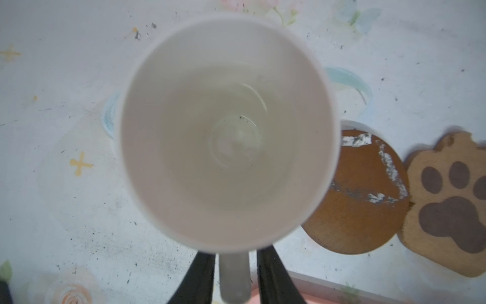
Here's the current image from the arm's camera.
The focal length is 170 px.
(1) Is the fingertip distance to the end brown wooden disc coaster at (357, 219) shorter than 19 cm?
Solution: Yes
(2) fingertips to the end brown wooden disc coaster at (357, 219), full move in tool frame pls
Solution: 11.1 cm to the right / 4.0 cm down / 5.1 cm forward
